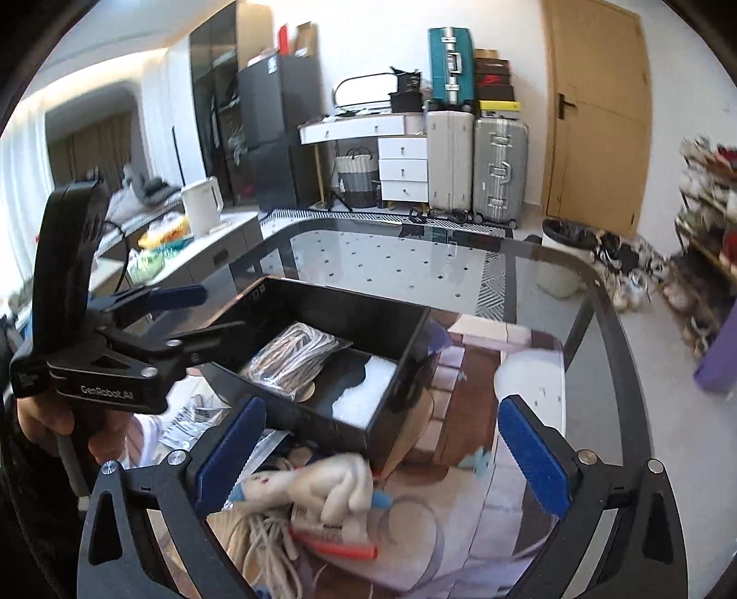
> At what distance from the camera does pixel (451,405) appear? Use a full sentence.
Pixel (451,405) lies at roughly 23.4cm from the camera.
> Quick check: how far is pixel (487,128) from pixel (274,184)? Use a full sentence.
Going straight from pixel (487,128) to pixel (274,184) covers 175.0cm.
> Need depth of pixel (562,134) from the camera. Use a full sentence.
Relative to the camera, pixel (562,134) sits at a depth of 146.2cm.
> Please report the distance between the lens and pixel (492,299). Use a full sentence.
Pixel (492,299) has a depth from the camera of 37.4cm.
> Measure how far pixel (492,299) and pixel (562,134) are from each other. Use a full sentence.
The straight-line distance between pixel (492,299) and pixel (562,134) is 211.8cm.
> Which object has the greater depth, pixel (481,298) or pixel (487,128)? Use a full sentence.
Between pixel (481,298) and pixel (487,128), the more distant from the lens is pixel (487,128).
